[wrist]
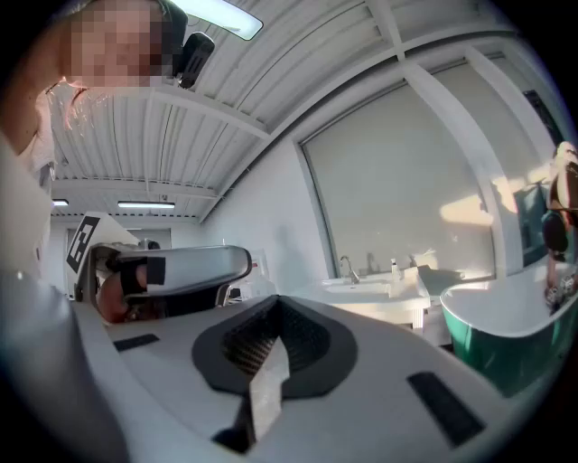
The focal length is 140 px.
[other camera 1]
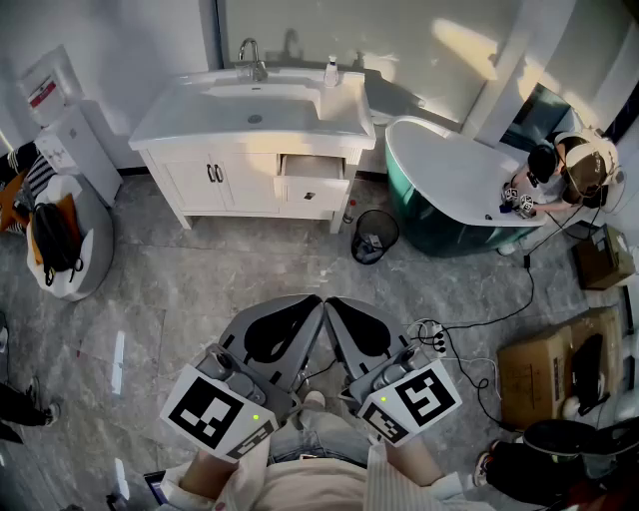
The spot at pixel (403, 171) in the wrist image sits 0.9m from the camera.
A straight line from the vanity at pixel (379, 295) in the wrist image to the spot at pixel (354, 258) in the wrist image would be 0.5m long.
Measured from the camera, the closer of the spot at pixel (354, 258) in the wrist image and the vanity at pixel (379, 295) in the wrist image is the vanity at pixel (379, 295) in the wrist image.
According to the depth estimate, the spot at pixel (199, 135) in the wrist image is 1.4m from the camera.
